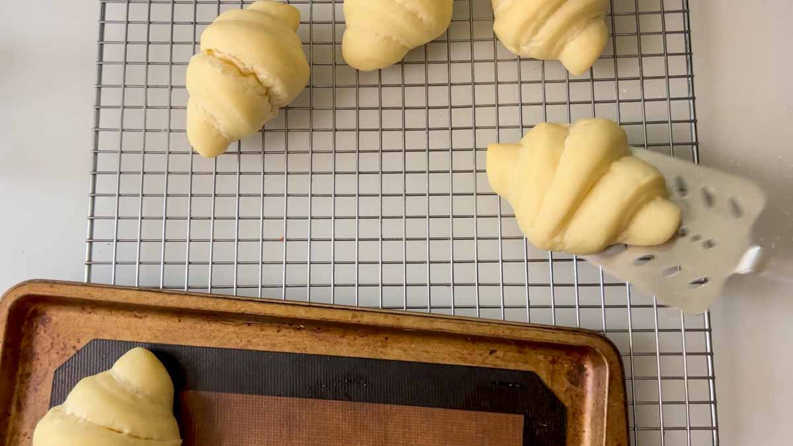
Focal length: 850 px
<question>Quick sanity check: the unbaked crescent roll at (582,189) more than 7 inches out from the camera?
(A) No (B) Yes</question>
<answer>(B)</answer>
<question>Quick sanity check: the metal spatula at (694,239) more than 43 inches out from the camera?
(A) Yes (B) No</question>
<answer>(B)</answer>
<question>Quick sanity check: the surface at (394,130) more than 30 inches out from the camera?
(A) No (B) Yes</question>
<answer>(A)</answer>
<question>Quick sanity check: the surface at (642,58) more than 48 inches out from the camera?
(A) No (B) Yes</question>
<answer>(A)</answer>
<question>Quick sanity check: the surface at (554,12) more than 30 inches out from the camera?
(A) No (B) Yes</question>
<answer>(A)</answer>
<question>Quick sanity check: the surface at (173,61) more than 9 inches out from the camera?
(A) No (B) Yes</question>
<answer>(B)</answer>
